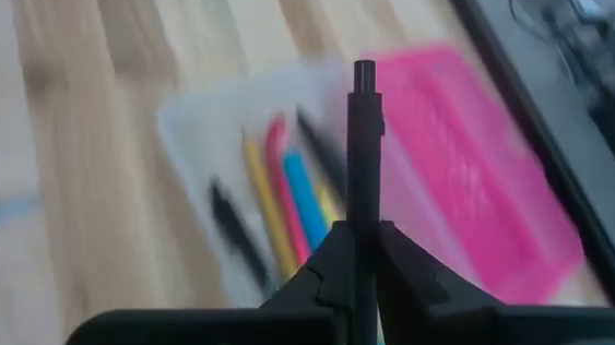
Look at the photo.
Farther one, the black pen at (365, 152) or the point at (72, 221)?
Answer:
The point at (72, 221) is deeper.
